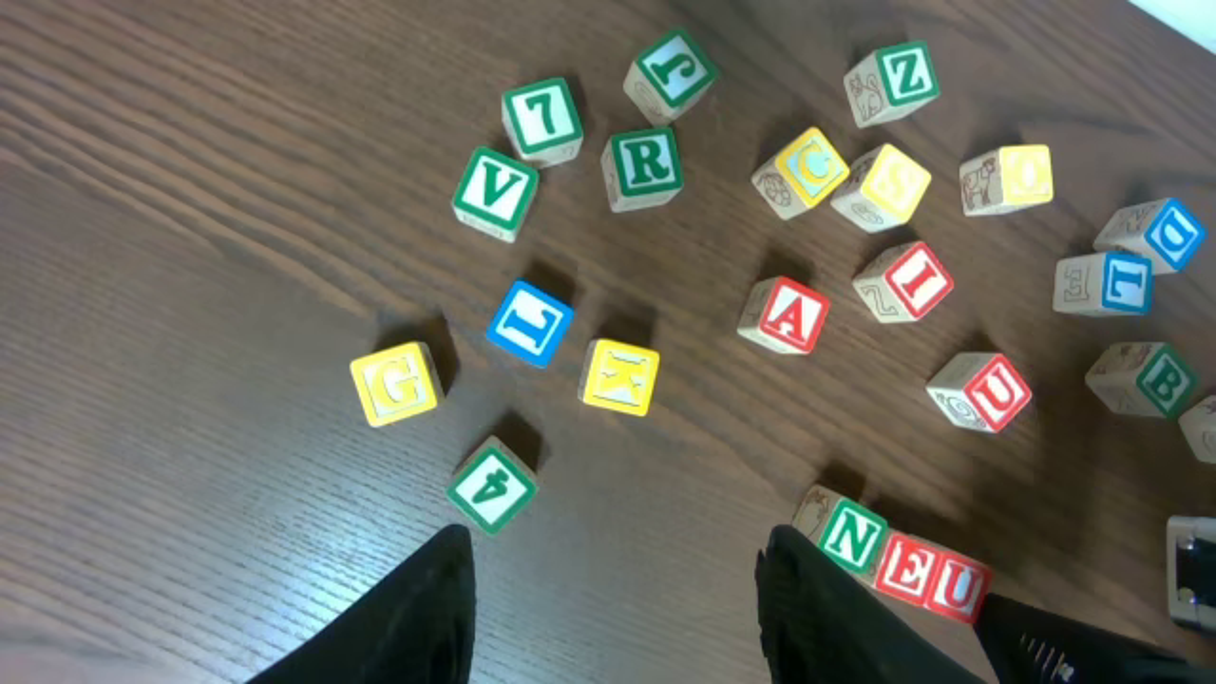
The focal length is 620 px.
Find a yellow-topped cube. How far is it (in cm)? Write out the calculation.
Position in the image: (800, 177)
Endpoints: (781, 150), (821, 201)
Size in the image = √((821 − 781)² + (201 − 150)²) = 65 px
Physical size ≈ 3.1 cm
Depth = focal length × physical size ÷ size in the image = 620 × 3.1 ÷ 65 = 29.6 cm
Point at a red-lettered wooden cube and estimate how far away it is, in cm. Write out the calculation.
Position in the image: (783, 316)
Endpoints: (749, 301), (819, 331)
Size in the image = √((819 − 749)² + (331 − 301)²) = 76 px
Physical size ≈ 3.6 cm
Depth = focal length × physical size ÷ size in the image = 620 × 3.6 ÷ 76 = 29.4 cm
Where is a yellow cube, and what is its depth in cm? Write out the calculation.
Position in the image: (394, 373)
Endpoints: (359, 396), (435, 370)
Size in the image = √((435 − 359)² + (396 − 370)²) = 80 px
Physical size ≈ 3.3 cm
Depth = focal length × physical size ÷ size in the image = 620 × 3.3 ÷ 80 = 25.6 cm
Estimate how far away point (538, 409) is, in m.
0.303
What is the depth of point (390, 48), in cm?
29.4
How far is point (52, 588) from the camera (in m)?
0.269
